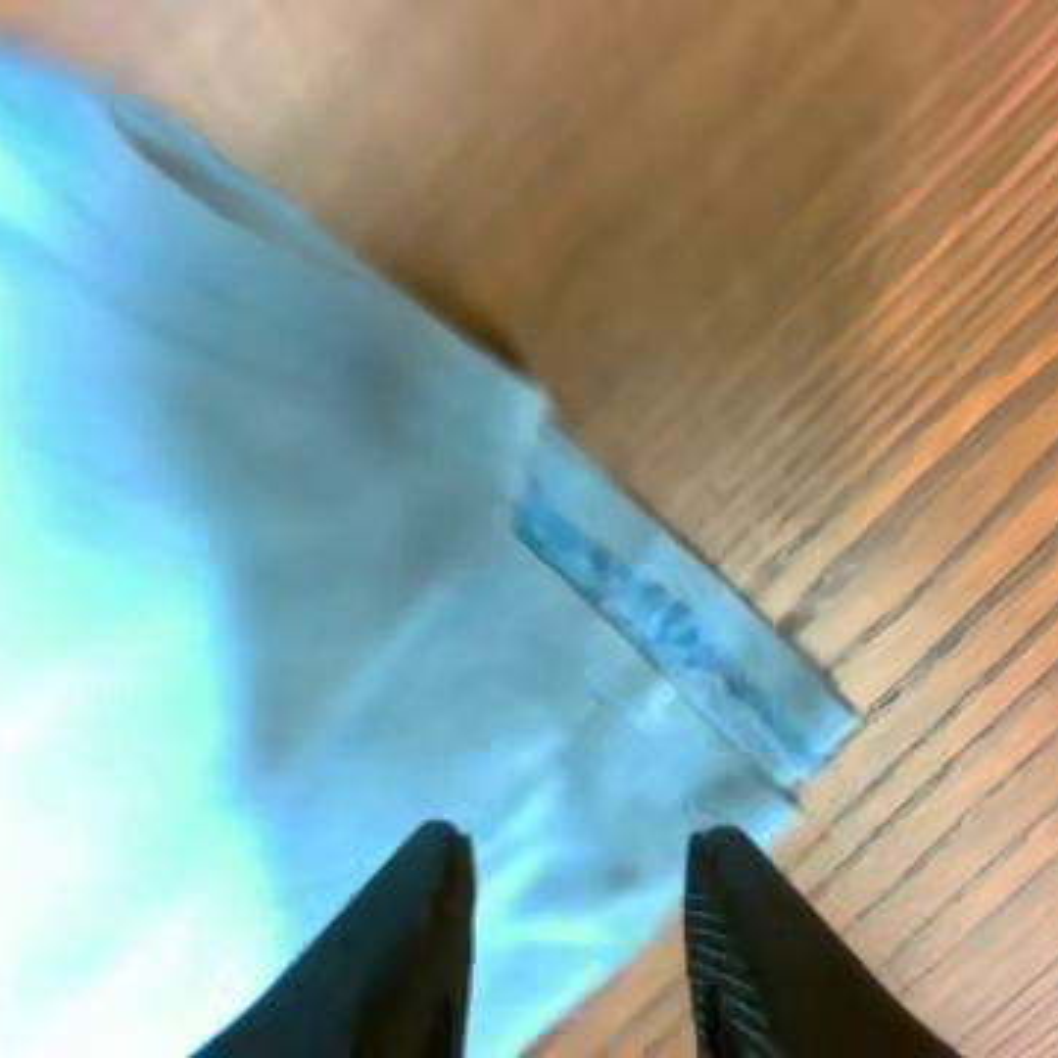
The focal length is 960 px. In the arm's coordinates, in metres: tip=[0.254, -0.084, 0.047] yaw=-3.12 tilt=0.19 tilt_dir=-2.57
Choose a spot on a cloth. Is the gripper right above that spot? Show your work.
Cloth: pixel (157, 583)
Spot straight below the gripper: (519, 641)
Offset right in the image ≈ -0.051 m
Offset up in the image ≈ 0.012 m
Image right, in the arm's axes = (cos(yaw), sin(yaw)) = (cos(-3.12), sin(-3.12)) = (-1.000, -0.022)
Image up, in the arm's axes = (-sin(yaw), cos(yaw)) = (0.022, -1.000)
Move = offset right × image right + offset up × image up = -0.051 × (-1.000, -0.022) + 0.012 × (0.022, -1.000) = (0.051, -0.011) m
Goal = tip + move = (0.254, -0.084) + (0.051, -0.011) = (0.305, -0.095) m
Length of the move = √(0.051² + (-0.011)²) = 0.052 m
Lined up (within 0.02 m)? 0.052 ≥ 0.02, so no
